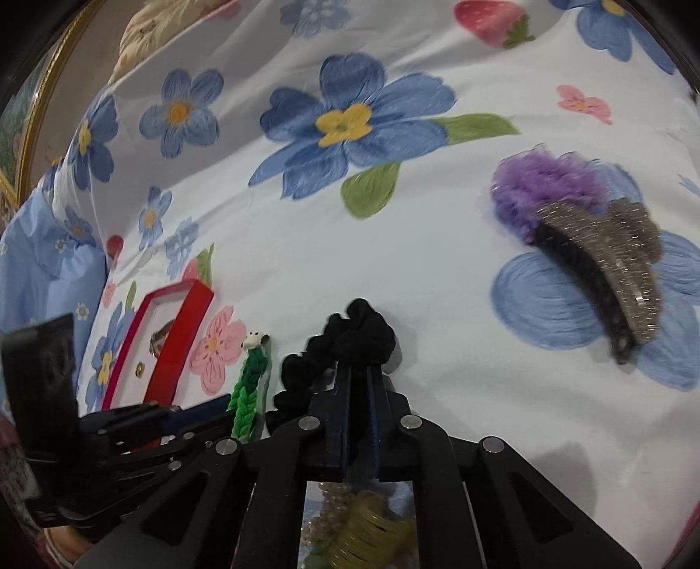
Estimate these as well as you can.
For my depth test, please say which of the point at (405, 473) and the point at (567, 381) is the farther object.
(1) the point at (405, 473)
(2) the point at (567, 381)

(2)

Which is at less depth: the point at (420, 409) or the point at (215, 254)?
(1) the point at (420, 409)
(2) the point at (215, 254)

(1)

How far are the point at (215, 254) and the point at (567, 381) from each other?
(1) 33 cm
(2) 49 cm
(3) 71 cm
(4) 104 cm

(1)

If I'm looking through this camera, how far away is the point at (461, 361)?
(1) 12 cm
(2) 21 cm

(1)

